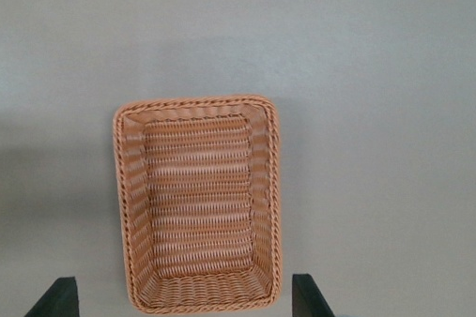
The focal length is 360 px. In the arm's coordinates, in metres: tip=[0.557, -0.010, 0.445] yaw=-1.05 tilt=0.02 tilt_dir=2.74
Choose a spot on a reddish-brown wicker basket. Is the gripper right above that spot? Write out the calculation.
Reddish-brown wicker basket: pixel (198, 158)
Spot straight below the gripper: (205, 151)
Offset right in the image ≈ -0.011 m
Offset up in the image ≈ -0.012 m
Image right, in the arm's axes = (cos(yaw), sin(yaw)) = (cos(-1.05), sin(-1.05)) = (0.498, -0.867)
Image up, in the arm's axes = (-sin(yaw), cos(yaw)) = (0.867, 0.498)
Move = offset right × image right + offset up × image up = -0.011 × (0.498, -0.867) + (-0.012) × (0.867, 0.498) = (-0.016, 0.004) m
Goal = tip + move = (0.557, -0.010) + (-0.016, 0.004) = (0.541, -0.006) m
Length of the move = √((-0.016)² + 0.004²) = 0.016 m
Lined up (within 0.02 m)? 0.016 < 0.02, so yes
